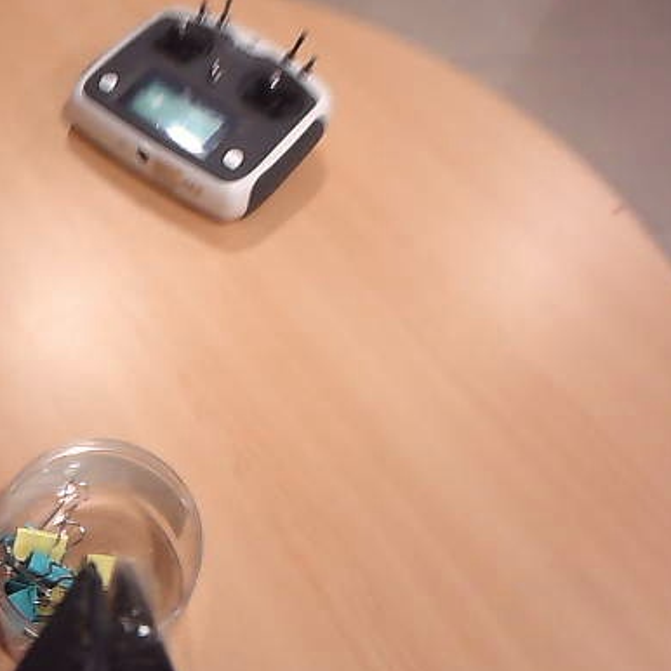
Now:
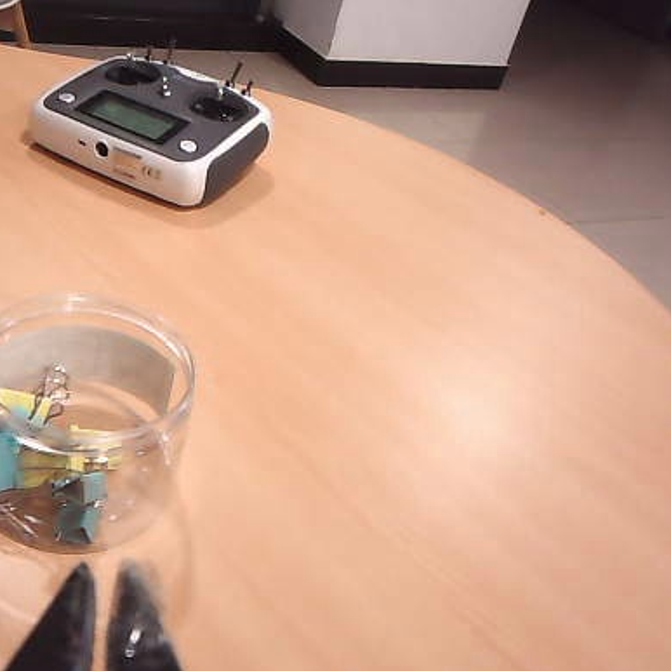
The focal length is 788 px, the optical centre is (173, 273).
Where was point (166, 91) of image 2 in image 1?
[216, 74]
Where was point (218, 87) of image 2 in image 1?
[274, 67]
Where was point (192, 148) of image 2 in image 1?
[236, 163]
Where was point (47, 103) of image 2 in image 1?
[88, 89]
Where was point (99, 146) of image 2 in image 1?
[139, 153]
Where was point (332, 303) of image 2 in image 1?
[366, 360]
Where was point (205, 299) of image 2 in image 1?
[235, 357]
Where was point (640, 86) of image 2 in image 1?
out of view
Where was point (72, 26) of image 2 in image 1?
out of view
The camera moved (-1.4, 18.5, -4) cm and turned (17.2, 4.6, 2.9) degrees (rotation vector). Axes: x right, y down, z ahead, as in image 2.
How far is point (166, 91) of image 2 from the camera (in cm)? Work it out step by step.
In image 1: (216, 74)
Lens distortion: small
Corrected for the turn = (216, 74) rotated by (-17.2, -4.6, -2.9) degrees = (148, 314)
Shift in y = 314 - 91 = 223 px
Pixels from centre = 314 - 273 = 41 px
Depth = (focal length * move down - pixels from centre * move ahead) / shift = (788 * 18.5 - 41 * (-4)) / 223 = (14578 - (-164)) / 223 = 14742 / 223 = 66.1 cm
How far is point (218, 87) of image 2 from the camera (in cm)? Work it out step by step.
In image 1: (274, 67)
Lens distortion: small
Corrected for the turn = (274, 67) rotated by (-17.2, -4.6, -2.9) degrees = (203, 306)
Shift in y = 306 - 87 = 219 px
Pixels from centre = 306 - 273 = 33 px
Depth = (focal length * move down - pixels from centre * move ahead) / shift = (788 * 18.5 - 33 * (-4)) / 219 = (14578 - (-132)) / 219 = 14710 / 219 = 67.2 cm
